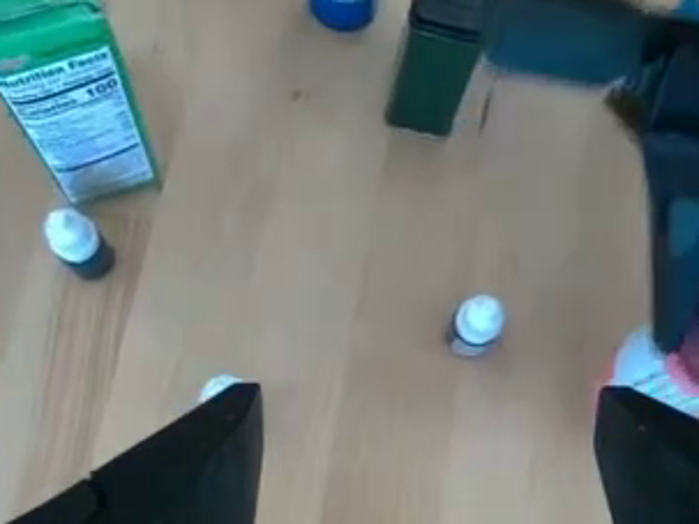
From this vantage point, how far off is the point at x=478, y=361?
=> 12.6 inches from the camera.
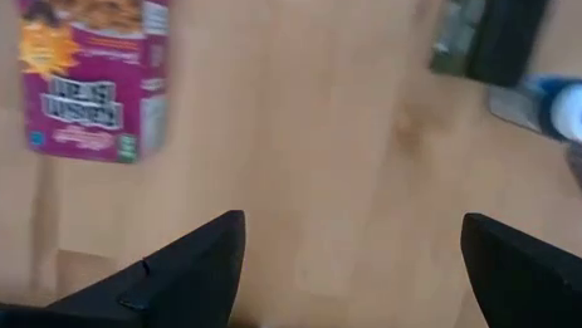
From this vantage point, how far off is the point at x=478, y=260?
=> 3.7 inches from the camera.
